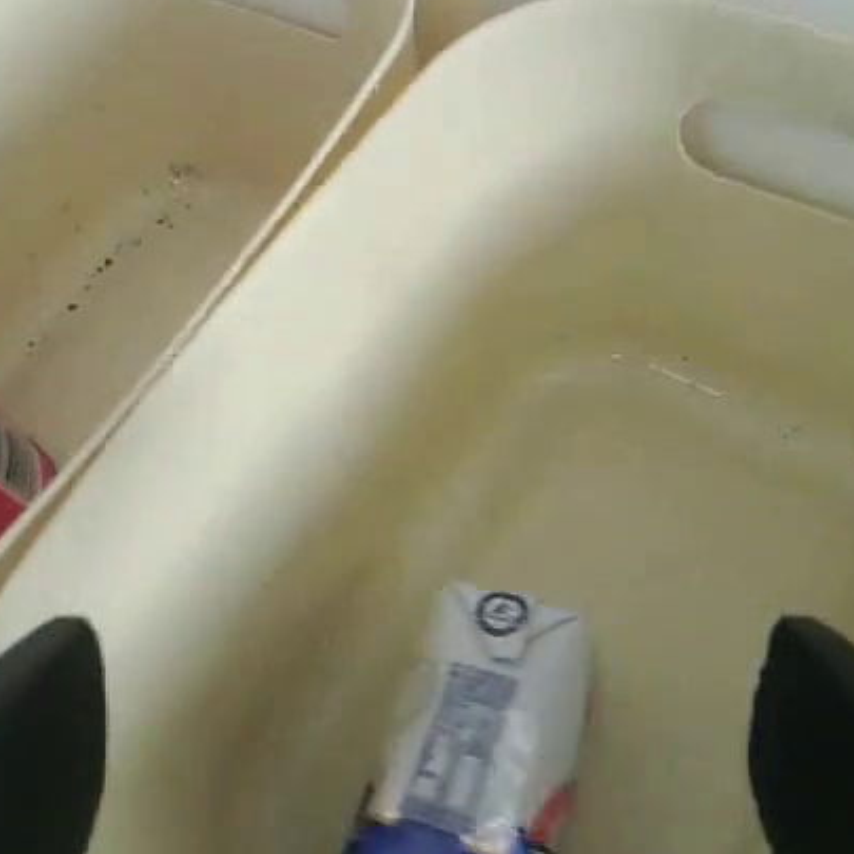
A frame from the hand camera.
Q: The circle-marked bin seen at (43,150) is on the left or the right of the end effector?
A: left
Q: Project the fingertip-to-circle-marked bin seen at (43,150) vector onto the approach axis: how long is it, in centimetres? Leave out the unit.
A: 29.8
Q: For the circle-marked bin seen at (43,150), give the up-or-down offset from the gripper's boresight in the wrist image. Measure in centimetres.
A: 2.8 up
